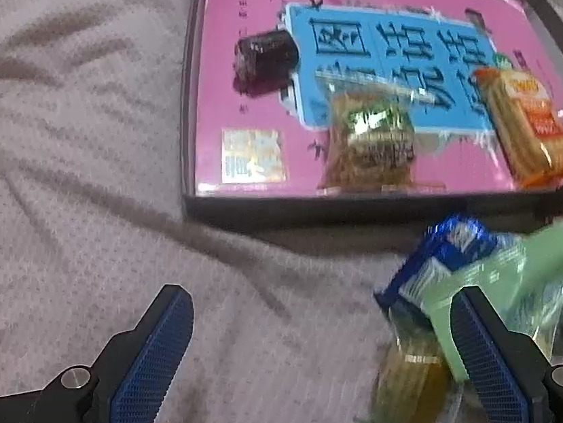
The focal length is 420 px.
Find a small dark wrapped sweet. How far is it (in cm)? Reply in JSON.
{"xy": [265, 56], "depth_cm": 22.3}
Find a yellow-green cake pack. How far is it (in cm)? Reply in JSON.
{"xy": [413, 385], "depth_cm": 15.0}
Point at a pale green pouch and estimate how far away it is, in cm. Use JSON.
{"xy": [515, 283], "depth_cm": 15.0}
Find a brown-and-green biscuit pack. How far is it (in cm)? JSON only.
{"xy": [369, 141], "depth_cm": 20.0}
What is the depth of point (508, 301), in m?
0.15
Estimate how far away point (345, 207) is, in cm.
18.4
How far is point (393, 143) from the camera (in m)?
0.20
